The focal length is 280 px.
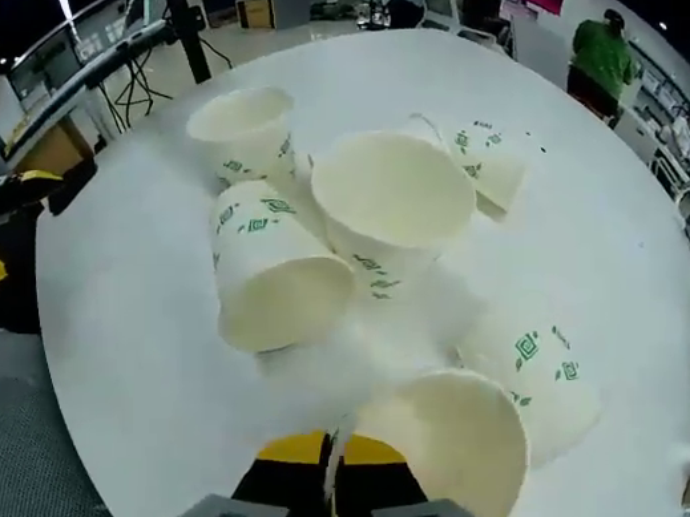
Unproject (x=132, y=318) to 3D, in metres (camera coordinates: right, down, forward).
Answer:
(-0.161, 0.040, 0.161)

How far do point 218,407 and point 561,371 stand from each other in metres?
0.186

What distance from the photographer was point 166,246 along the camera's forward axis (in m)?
0.192

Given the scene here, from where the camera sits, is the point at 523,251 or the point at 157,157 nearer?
the point at 523,251

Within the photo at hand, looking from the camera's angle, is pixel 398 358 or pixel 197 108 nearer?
pixel 398 358

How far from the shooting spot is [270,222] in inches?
4.98

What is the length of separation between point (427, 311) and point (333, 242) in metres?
0.081

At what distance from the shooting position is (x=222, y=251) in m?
0.128

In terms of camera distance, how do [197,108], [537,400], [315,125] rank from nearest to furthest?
[537,400] → [315,125] → [197,108]

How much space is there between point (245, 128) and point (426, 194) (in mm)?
129

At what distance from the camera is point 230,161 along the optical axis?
15.5 centimetres

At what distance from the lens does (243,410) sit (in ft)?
0.443

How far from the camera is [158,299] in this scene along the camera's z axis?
0.169m

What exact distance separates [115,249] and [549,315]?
0.375 metres

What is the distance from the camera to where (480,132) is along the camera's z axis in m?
0.183

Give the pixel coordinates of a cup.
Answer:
(455,441)

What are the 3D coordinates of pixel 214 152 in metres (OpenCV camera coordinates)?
(-0.079, -0.068, 0.149)

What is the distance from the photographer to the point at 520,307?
11.9cm
